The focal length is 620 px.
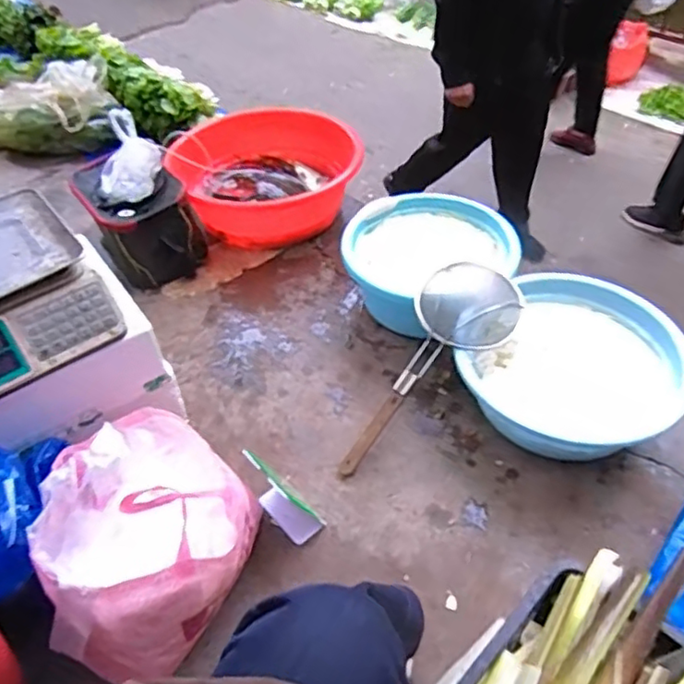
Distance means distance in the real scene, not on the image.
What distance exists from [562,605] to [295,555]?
39.9 cm

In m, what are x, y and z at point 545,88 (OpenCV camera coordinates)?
(0.685, -0.856, 2.070)

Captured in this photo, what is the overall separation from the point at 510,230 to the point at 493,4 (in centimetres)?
97.5

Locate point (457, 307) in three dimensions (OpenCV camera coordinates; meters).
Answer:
(0.204, -0.061, 1.096)

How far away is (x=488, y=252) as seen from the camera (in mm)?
1200

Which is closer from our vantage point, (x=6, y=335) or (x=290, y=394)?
(x=6, y=335)

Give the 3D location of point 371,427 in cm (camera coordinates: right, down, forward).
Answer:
(5.0, 14.5, 105.5)

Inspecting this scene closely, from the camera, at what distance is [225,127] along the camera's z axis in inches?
63.08

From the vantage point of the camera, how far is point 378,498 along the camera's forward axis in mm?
1024

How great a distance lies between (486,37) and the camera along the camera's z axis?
1.888m

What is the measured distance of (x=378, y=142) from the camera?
2.757 metres

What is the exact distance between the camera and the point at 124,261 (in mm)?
1344

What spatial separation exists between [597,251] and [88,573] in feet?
7.406

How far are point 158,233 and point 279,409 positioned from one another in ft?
1.633

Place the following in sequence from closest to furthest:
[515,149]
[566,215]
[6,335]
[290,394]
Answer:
[6,335], [290,394], [515,149], [566,215]

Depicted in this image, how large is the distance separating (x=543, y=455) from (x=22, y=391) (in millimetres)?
805

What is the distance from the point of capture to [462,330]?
3.571 feet

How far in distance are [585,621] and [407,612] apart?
253 mm

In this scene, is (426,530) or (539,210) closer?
(426,530)

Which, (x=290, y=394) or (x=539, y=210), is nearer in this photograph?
(x=290, y=394)

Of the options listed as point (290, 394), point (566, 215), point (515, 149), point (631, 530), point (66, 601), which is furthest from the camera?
point (566, 215)

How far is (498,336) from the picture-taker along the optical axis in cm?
109.9

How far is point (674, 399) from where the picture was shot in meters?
0.967
